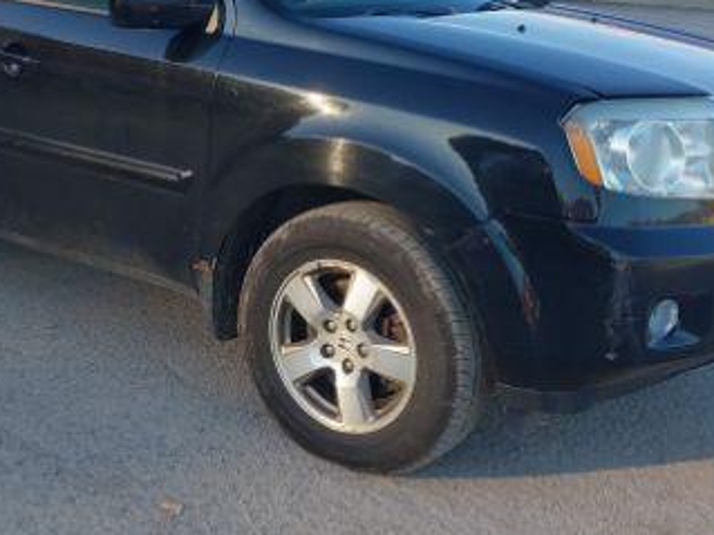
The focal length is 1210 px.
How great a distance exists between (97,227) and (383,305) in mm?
1198

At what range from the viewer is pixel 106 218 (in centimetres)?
423

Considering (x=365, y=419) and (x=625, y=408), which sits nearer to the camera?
(x=365, y=419)

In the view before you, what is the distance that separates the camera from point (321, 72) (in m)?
3.66

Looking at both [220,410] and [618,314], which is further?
[220,410]

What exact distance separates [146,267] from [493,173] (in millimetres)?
1399

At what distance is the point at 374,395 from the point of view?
3810mm

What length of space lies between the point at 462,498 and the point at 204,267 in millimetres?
1113

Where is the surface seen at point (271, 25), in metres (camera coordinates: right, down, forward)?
(-0.27, -0.77, 3.79)

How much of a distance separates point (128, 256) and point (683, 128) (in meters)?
1.91

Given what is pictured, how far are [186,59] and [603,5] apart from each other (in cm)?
2680

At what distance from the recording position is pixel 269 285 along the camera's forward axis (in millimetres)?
3807

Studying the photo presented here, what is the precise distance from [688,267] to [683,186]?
0.80ft

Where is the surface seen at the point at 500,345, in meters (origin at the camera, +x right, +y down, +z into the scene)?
(0.39, 0.21, 3.45)

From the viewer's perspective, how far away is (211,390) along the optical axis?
14.1ft

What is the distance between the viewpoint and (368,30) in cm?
375

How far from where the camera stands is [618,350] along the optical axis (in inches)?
134

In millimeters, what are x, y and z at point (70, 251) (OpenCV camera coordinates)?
(-1057, -55, 4401)

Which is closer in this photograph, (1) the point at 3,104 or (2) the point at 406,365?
(2) the point at 406,365

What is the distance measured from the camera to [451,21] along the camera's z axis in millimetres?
4026

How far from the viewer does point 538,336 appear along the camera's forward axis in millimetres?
3394
